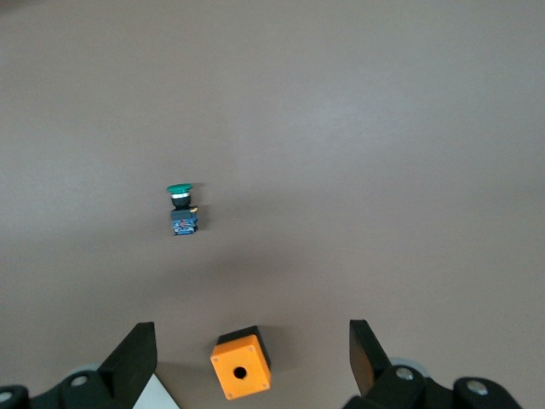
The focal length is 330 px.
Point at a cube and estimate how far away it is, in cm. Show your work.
Position in the image: (241, 363)
Edges: (214, 372), (267, 355)
Size in pixels = sqrt((267 - 214)^2 + (372 - 355)^2) = 56 px
Actual size: about 9.0 cm
Distance from the camera = focal length * actual size / size in pixels = 330 * 9.0 / 56 = 53.0 cm
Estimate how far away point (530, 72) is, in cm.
48.3
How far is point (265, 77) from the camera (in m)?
0.501
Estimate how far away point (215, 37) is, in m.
0.495
